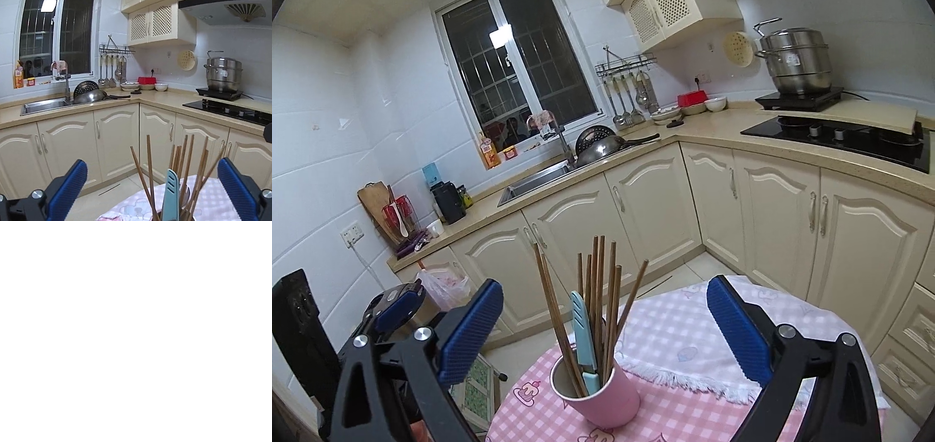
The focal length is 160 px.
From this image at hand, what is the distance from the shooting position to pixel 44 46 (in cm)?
134.9

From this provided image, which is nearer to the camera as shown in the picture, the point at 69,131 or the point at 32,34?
the point at 69,131

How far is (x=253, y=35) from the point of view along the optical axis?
97.0 cm

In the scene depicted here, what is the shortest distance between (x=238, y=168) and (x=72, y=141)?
1123mm

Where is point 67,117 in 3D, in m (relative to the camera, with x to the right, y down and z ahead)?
(-0.479, 0.046, 1.034)

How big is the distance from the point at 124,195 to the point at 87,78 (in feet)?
4.13

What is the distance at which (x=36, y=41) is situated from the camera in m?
1.28

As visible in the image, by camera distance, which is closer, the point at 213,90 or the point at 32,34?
the point at 213,90

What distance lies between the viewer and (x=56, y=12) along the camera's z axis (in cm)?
130.8

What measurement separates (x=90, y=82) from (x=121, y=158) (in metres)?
0.76

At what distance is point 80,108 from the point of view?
3.550 ft

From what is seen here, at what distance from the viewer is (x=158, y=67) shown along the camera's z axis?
75.37 inches

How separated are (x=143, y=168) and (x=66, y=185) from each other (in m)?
1.57

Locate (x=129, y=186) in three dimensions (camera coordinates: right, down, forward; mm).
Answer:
(-73, 712, 1377)

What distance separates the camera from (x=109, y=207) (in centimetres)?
111.2

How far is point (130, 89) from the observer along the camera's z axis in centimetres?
175.8

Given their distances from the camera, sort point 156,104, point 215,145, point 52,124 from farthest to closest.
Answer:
point 156,104 > point 52,124 > point 215,145

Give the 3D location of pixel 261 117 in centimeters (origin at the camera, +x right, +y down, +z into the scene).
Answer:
(80.1, 4.2, 79.6)

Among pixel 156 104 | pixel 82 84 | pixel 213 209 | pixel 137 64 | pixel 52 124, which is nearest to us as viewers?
pixel 213 209

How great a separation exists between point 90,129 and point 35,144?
1.428 feet

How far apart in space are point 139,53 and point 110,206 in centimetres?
175.7

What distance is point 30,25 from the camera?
1.18 m
